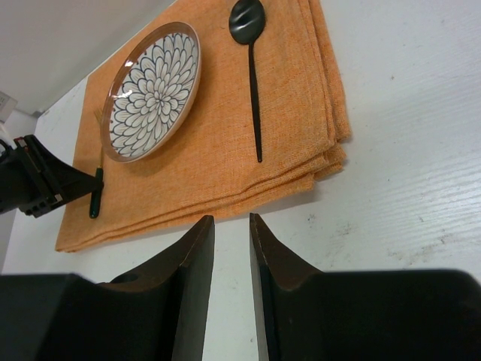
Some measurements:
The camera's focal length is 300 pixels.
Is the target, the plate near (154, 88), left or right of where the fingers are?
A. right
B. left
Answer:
B. left
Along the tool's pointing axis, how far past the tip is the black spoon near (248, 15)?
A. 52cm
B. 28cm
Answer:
B. 28cm
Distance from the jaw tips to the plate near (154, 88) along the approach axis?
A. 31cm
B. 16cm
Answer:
A. 31cm
